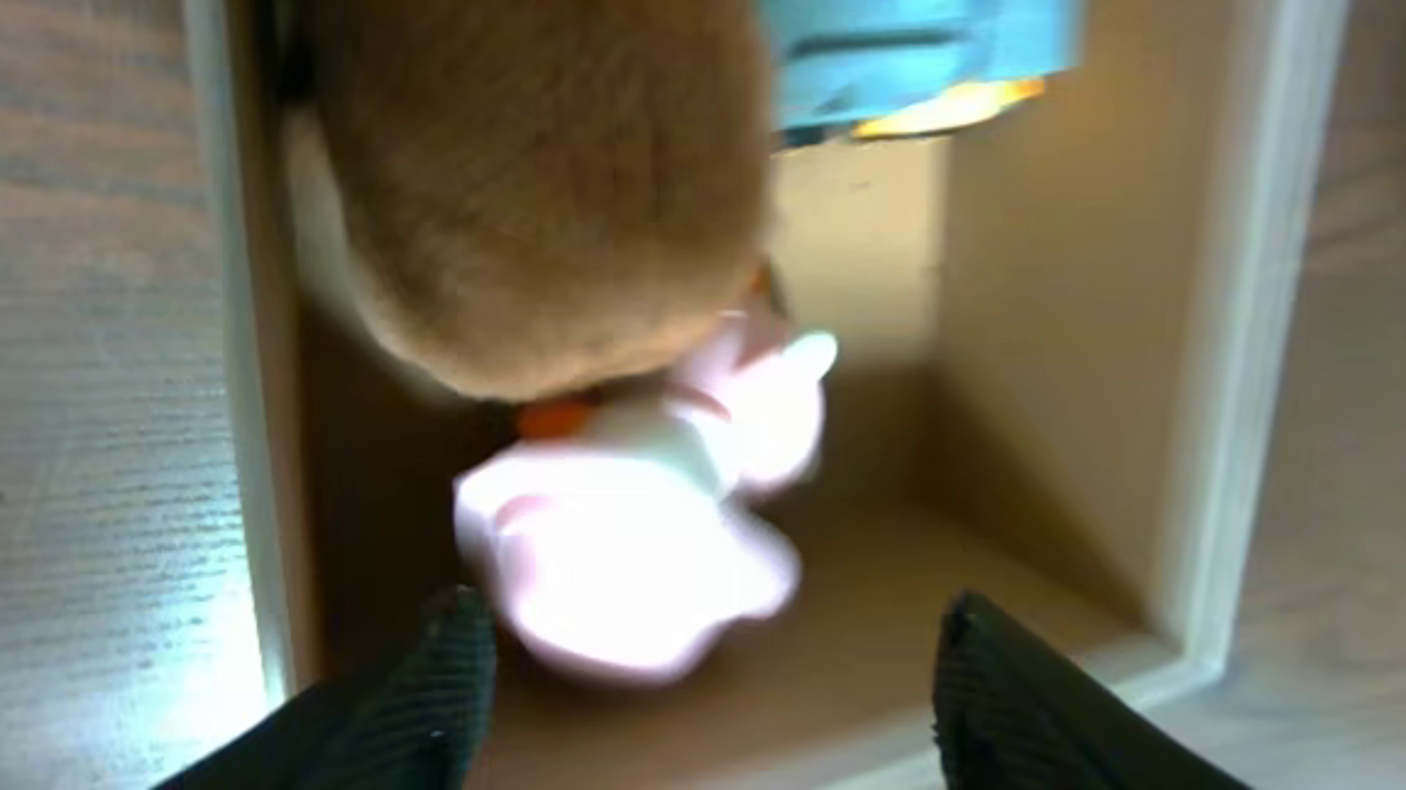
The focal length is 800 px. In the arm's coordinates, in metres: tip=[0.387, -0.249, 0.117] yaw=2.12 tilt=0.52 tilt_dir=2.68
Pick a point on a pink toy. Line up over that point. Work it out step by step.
Pink toy: at (641, 519)
Going straight down, the gripper lands at: (555, 478)
Gap right in the image ≈ 0.015 m
Gap up in the image ≈ -0.009 m
Image right, in the arm's axes = (cos(yaw), sin(yaw)) = (cos(2.12), sin(2.12)) = (-0.522, 0.853)
Image up, in the arm's axes = (-sin(yaw), cos(yaw)) = (-0.853, -0.522)
Move = gap right * image right + gap up * image up = 0.015 * (-0.522, 0.853) + (-0.009) * (-0.853, -0.522) = (0.000, 0.017) m
Target = tip + move = (0.387, -0.249) + (0.000, 0.017) = (0.387, -0.232) m
Length of the move = sqrt(0.000^2 + 0.017^2) = 0.017 m
Lined up to begin with (within 0.02 m)? 0.017 < 0.02, so yes
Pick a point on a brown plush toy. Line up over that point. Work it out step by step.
Brown plush toy: at (548, 155)
Going straight down, the gripper lands at: (555, 478)
Gap right in the image ≈ -0.004 m
Gap up in the image ≈ 0.058 m
Image right, in the arm's axes = (cos(yaw), sin(yaw)) = (cos(2.12), sin(2.12)) = (-0.522, 0.853)
Image up, in the arm's axes = (-sin(yaw), cos(yaw)) = (-0.853, -0.522)
Move = gap right * image right + gap up * image up = -0.004 * (-0.522, 0.853) + 0.058 * (-0.853, -0.522) = (-0.047, -0.034) m
Target = tip + move = (0.387, -0.249) + (-0.047, -0.034) = (0.340, -0.283) m
Length of the move = sqrt((-0.047)^2 + (-0.034)^2) = 0.058 m
Lined up to begin with (within 0.02 m)? 0.058 >= 0.02, so no
